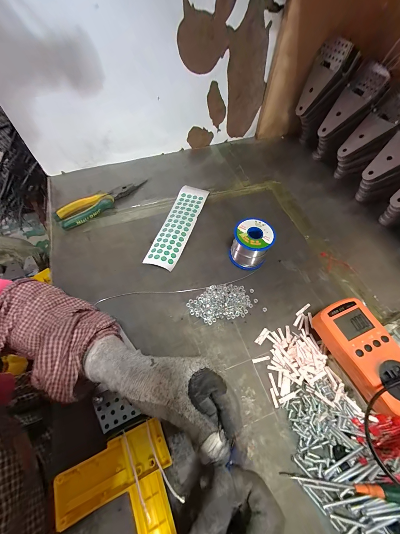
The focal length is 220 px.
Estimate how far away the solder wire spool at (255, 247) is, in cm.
37.6
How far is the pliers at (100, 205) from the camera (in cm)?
44.4
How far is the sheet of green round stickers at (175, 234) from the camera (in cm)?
43.2
